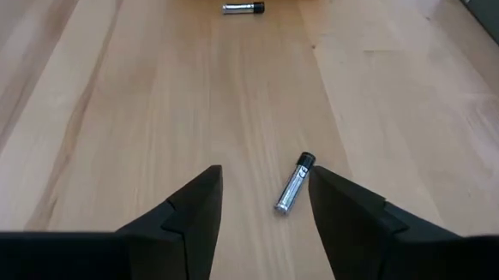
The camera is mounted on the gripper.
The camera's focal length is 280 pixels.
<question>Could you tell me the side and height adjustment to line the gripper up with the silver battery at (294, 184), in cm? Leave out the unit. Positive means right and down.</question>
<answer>2.2, 3.7</answer>
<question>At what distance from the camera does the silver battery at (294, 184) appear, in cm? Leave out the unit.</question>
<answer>17.1</answer>
